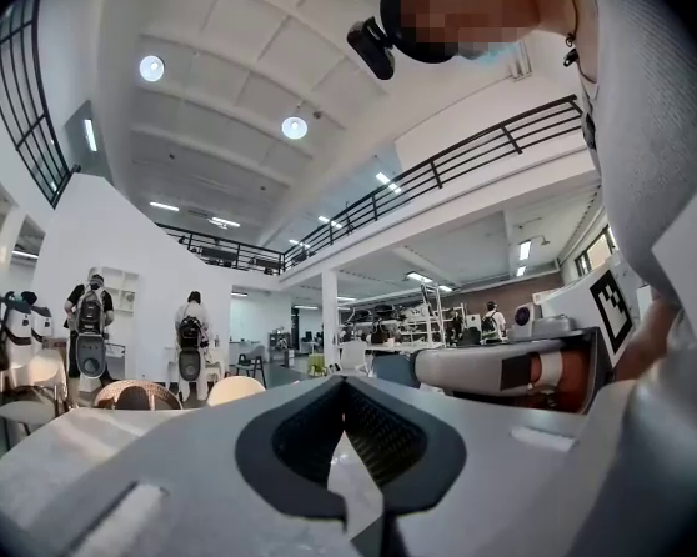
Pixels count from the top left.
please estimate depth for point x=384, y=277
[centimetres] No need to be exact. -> 562 centimetres
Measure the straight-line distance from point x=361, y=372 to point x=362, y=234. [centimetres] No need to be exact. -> 232 centimetres
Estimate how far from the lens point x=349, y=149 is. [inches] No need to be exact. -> 171 inches
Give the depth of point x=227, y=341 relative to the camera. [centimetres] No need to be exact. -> 312 centimetres
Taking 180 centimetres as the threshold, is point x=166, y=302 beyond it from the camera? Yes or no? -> yes
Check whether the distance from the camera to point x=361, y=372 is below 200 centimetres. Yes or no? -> no
